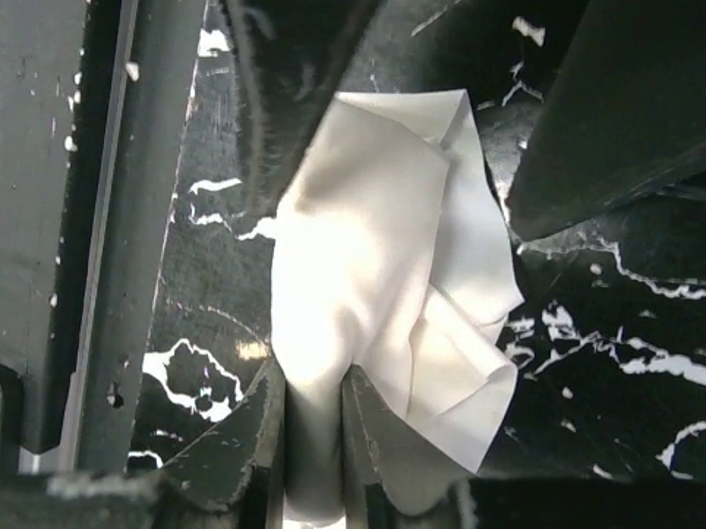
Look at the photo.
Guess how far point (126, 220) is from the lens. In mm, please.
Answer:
207 millimeters
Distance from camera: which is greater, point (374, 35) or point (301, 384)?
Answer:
point (374, 35)
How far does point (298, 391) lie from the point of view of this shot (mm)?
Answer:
124 millimeters
